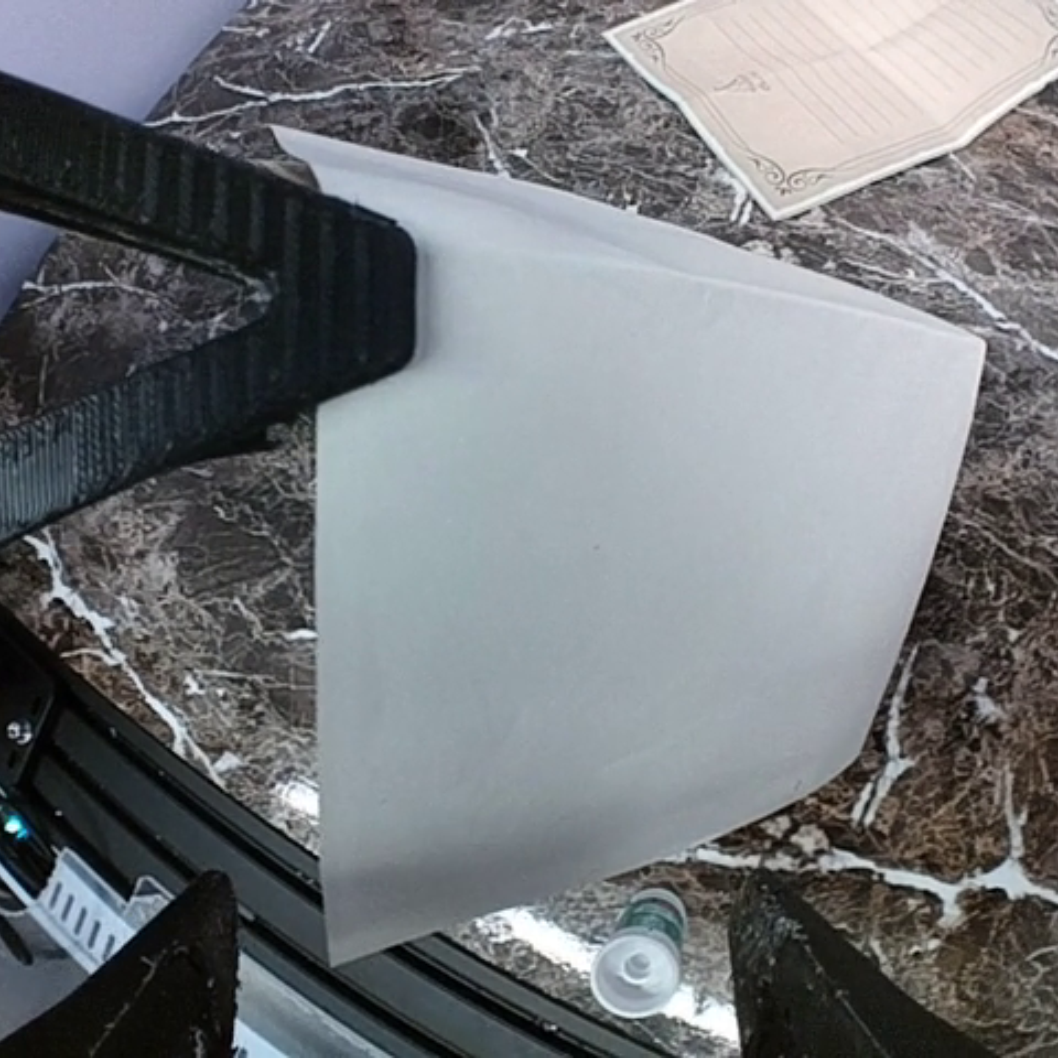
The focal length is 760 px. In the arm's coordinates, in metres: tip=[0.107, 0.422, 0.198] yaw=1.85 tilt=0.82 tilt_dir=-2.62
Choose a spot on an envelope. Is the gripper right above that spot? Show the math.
Envelope: pixel (627, 530)
Going straight down, the gripper lands at: (506, 901)
Gap right in the image ≈ 0.022 m
Gap up in the image ≈ 0.050 m
Image right, in the arm's axes = (cos(yaw), sin(yaw)) = (cos(1.85), sin(1.85)) = (-0.276, 0.961)
Image up, in the arm's axes = (-sin(yaw), cos(yaw)) = (-0.961, -0.276)
Move = gap right × image right + gap up × image up = 0.022 × (-0.276, 0.961) + 0.050 × (-0.961, -0.276) = (-0.054, 0.007) m
Target = tip + move = (0.107, 0.422) + (-0.054, 0.007) = (0.053, 0.429) m
Distance to move = √((-0.054)² + 0.007²) = 0.054 m
Lined up (within 0.02 m)? 0.054 ≥ 0.02, so no
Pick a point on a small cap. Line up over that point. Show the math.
Small cap: pixel (638, 968)
Going straight down, the gripper lands at: (506, 901)
Gap right in the image ≈ 0.015 m
Gap up in the image ≈ -0.032 m
Image right, in the arm's axes = (cos(yaw), sin(yaw)) = (cos(1.85), sin(1.85)) = (-0.276, 0.961)
Image up, in the arm's axes = (-sin(yaw), cos(yaw)) = (-0.961, -0.276)
Move = gap right × image right + gap up × image up = 0.015 × (-0.276, 0.961) + (-0.032) × (-0.961, -0.276) = (0.027, 0.023) m
Target = tip + move = (0.107, 0.422) + (0.027, 0.023) = (0.134, 0.445) m
Distance to move = √(0.027² + 0.023²) = 0.035 m
Lined up before moving (within 0.02 m)? 0.035 ≥ 0.02, so no
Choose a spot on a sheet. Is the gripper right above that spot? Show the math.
Sheet: pixel (818, 98)
Going straight down, the gripper lands at: (506, 901)
Gap right in the image ≈ 0.145 m
Gap up in the image ≈ 0.353 m
Image right, in the arm's axes = (cos(yaw), sin(yaw)) = (cos(1.85), sin(1.85)) = (-0.276, 0.961)
Image up, in the arm's axes = (-sin(yaw), cos(yaw)) = (-0.961, -0.276)
Move = gap right × image right + gap up × image up = 0.145 × (-0.276, 0.961) + 0.353 × (-0.961, -0.276) = (-0.379, 0.042) m
Target = tip + move = (0.107, 0.422) + (-0.379, 0.042) = (-0.272, 0.464) m
Distance to move = √((-0.379)² + 0.042²) = 0.381 m
Lined up (within 0.02 m)? 0.381 ≥ 0.02, so no
